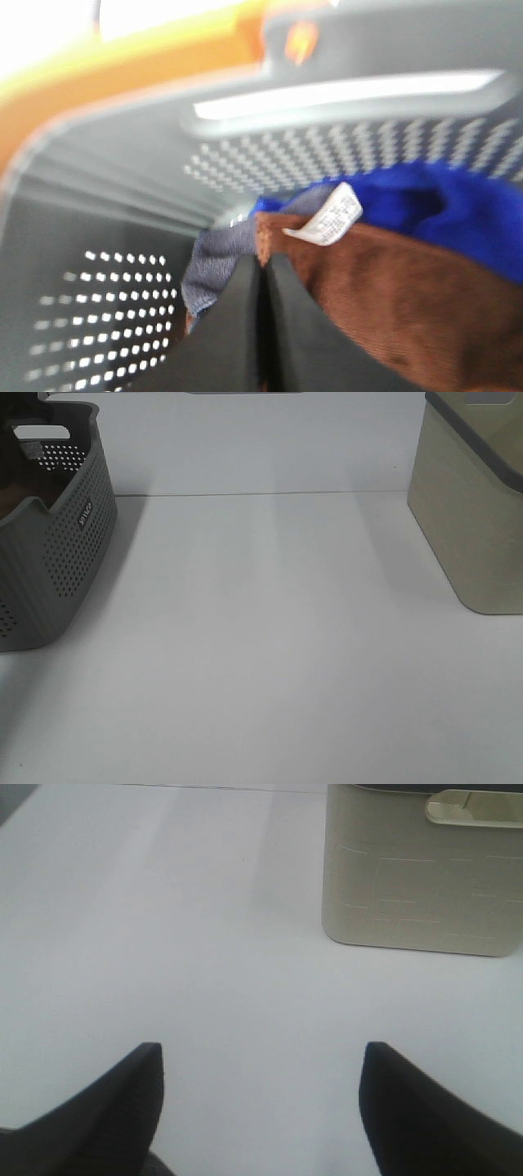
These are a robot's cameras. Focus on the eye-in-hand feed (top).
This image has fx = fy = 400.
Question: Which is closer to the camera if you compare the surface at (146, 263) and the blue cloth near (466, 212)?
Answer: The blue cloth near (466, 212).

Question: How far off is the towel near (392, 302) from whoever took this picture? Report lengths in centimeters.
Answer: 19.2 cm.

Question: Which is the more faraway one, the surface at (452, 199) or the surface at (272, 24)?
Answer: The surface at (452, 199).

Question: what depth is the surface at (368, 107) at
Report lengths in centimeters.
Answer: 15.8 cm.

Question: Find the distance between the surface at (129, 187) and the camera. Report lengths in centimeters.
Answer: 21.2 cm.

